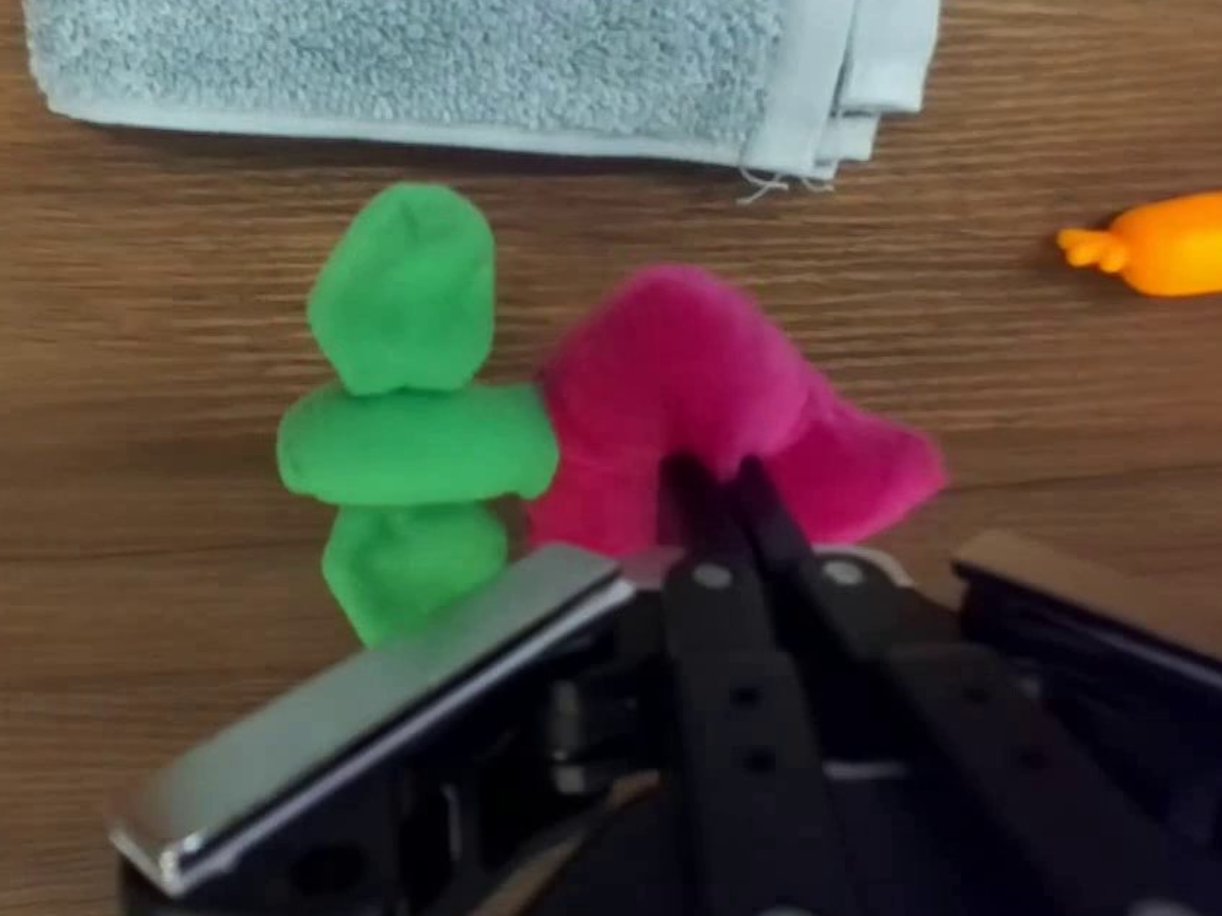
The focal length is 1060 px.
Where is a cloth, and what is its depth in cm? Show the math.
Pixel: (515, 19)
Edge pixels: (28, 32), (922, 32)
Size in pixels = 922 - 28 = 894 px
Physical size ≈ 16.7 cm
Depth = focal length * physical size / size in pixels = 1060 * 16.7 / 894 = 19.8 cm
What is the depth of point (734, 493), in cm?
15.2
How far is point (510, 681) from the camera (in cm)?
10.5
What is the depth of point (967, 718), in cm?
9.2
